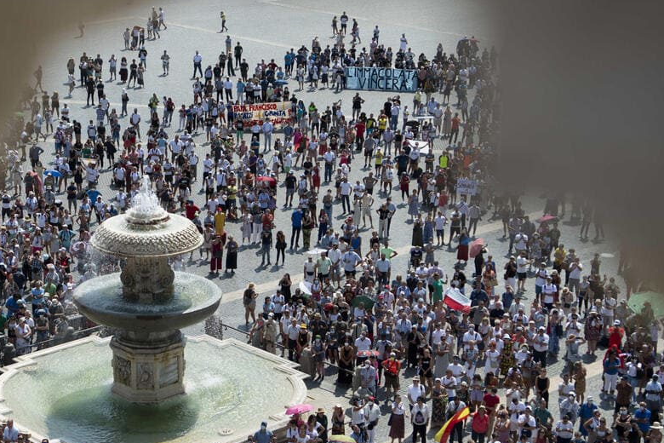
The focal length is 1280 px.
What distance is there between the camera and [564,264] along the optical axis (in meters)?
42.4

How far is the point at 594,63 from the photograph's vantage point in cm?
453

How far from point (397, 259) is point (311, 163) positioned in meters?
10.3

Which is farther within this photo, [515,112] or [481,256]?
[481,256]

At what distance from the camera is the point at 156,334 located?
1240 inches

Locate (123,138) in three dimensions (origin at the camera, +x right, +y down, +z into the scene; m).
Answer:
(-9.51, -3.78, 58.13)

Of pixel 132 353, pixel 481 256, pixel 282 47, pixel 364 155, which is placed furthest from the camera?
pixel 282 47

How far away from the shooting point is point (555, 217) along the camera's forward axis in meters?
43.7

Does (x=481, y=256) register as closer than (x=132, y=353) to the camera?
No

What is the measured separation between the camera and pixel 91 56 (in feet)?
238

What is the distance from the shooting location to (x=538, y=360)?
35.9 m

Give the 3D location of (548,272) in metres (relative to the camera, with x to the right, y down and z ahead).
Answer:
(7.18, 1.68, 42.84)

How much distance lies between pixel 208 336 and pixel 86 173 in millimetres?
15713

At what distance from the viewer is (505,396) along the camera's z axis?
3338 cm

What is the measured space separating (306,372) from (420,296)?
5.92 m

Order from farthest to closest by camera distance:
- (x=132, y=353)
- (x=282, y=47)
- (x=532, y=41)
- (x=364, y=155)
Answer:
(x=282, y=47) > (x=364, y=155) > (x=132, y=353) > (x=532, y=41)

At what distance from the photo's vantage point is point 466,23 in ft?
18.6

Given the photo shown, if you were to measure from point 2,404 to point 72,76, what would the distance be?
38869 millimetres

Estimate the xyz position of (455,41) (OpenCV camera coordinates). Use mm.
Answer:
(7594, -11127, 79937)

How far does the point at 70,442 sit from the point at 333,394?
24.7 feet

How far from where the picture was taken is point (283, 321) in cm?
3592

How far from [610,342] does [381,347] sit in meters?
6.43
